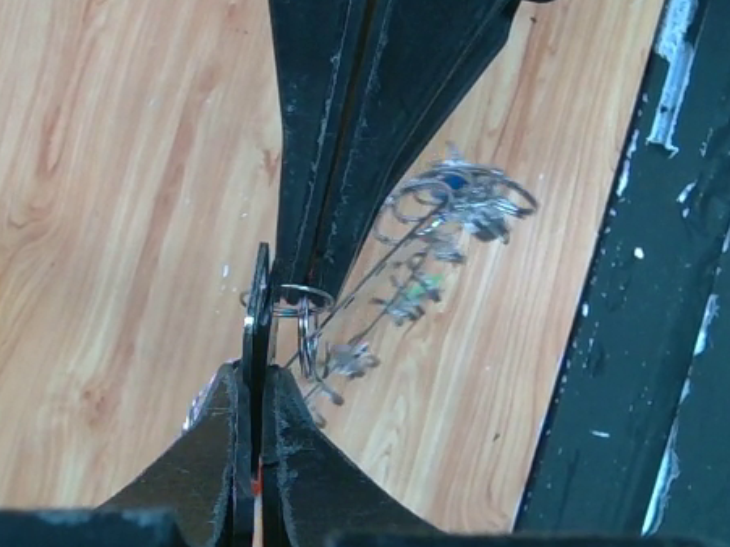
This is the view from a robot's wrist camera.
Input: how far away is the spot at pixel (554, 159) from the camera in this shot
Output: It's 17.3 inches away.
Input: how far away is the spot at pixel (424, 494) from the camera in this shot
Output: It's 16.6 inches away.
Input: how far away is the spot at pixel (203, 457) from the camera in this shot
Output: It's 3.6 inches away.
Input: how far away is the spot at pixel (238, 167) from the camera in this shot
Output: It's 17.9 inches away.
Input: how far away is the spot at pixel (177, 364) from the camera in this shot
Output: It's 17.4 inches away.
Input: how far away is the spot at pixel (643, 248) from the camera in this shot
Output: It's 16.9 inches away.
